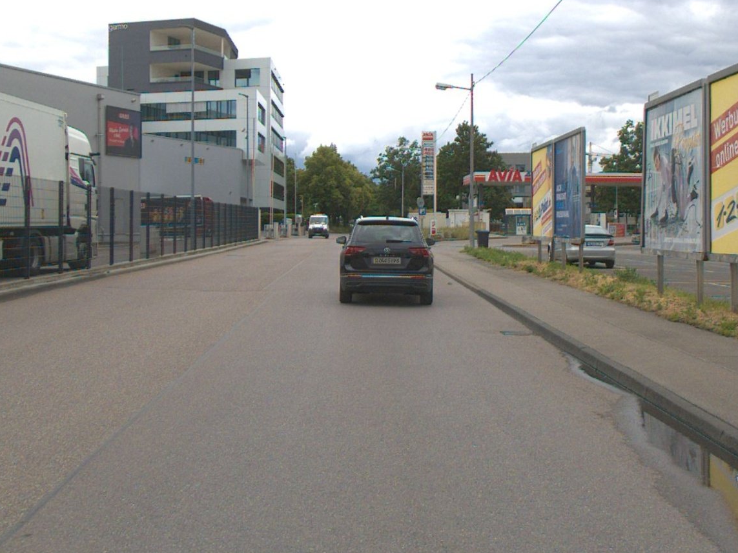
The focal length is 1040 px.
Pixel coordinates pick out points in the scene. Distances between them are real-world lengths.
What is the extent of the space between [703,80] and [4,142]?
15.1 m

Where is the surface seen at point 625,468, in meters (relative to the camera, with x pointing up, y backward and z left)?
(-1.18, -6.74, -1.65)

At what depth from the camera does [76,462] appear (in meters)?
6.80

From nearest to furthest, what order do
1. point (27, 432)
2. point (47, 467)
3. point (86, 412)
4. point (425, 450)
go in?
point (47, 467)
point (425, 450)
point (27, 432)
point (86, 412)

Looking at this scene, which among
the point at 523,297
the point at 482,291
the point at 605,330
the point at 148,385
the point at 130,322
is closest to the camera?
the point at 148,385

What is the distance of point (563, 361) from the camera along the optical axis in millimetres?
12091

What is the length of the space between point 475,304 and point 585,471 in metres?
13.7

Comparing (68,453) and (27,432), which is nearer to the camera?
(68,453)

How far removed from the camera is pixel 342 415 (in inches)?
336

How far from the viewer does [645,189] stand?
20.0m

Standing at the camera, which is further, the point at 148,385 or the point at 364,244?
the point at 364,244

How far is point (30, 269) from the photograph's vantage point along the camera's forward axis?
2217 centimetres

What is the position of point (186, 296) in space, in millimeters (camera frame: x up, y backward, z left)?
(-383, -21497, 3740)

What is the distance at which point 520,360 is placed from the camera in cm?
1206

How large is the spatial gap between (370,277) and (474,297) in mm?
3878

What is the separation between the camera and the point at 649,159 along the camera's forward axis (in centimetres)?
2003

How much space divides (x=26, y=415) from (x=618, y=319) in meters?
9.69

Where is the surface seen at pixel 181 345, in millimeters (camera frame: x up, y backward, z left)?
(-799, -12844, 2286)

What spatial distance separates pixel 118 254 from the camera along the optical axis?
30.1 metres

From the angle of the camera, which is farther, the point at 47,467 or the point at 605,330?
the point at 605,330

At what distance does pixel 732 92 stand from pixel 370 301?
8.03 meters

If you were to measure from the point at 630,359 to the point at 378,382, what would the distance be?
2.99m

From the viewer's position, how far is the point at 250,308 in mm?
18518
